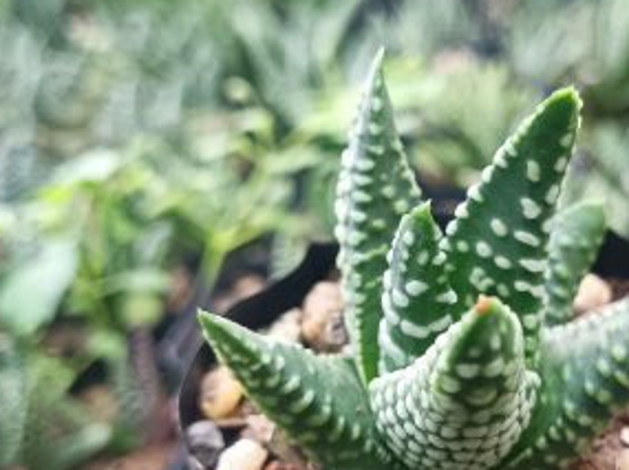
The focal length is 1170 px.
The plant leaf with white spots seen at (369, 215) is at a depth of 16.5cm.
